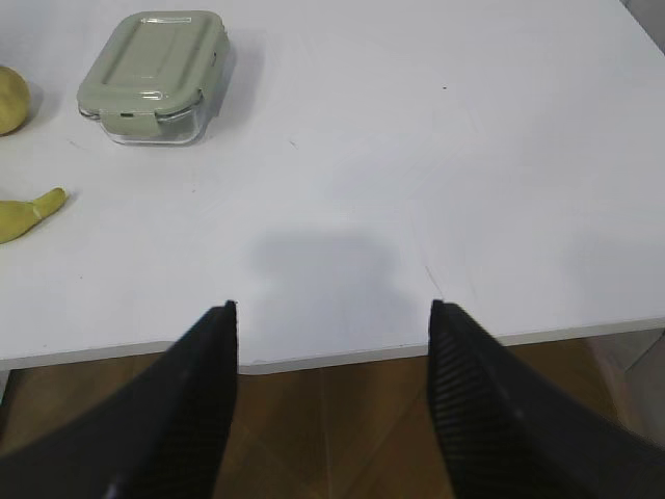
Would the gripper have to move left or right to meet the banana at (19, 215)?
Looks like left.
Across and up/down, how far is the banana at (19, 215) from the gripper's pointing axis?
You'd move 23.1 centimetres to the left and 7.8 centimetres down.
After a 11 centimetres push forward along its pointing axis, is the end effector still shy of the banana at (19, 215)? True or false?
true
